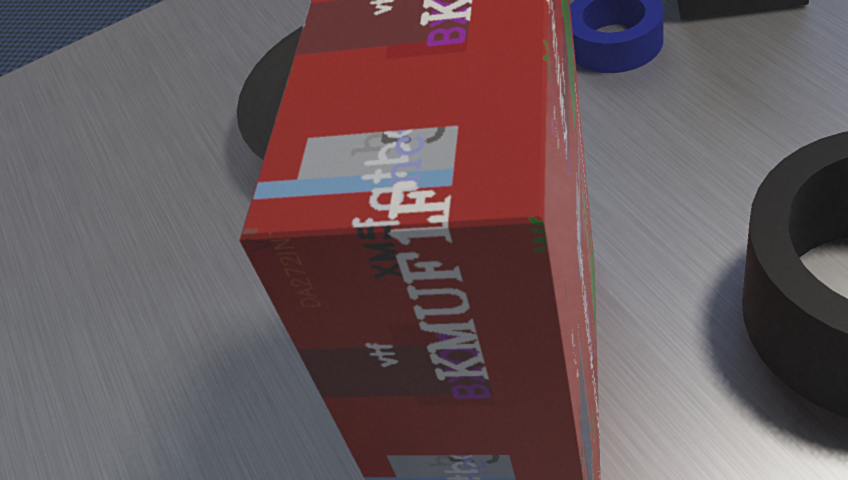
Question: Give the depth of the spot at pixel (824,211) relative to the camera. No need to be exact.
Answer: around 36 centimeters

Question: Give the depth of the spot at pixel (642,264) relative to the camera. No need to be exact.
Answer: around 39 centimeters

Question: Give the depth of the spot at pixel (761,460) relative to the camera. No need to be exact.
Answer: around 32 centimeters

Question: Give the depth of the spot at pixel (224,93) relative to the camera. No need to be exact.
Answer: around 53 centimeters

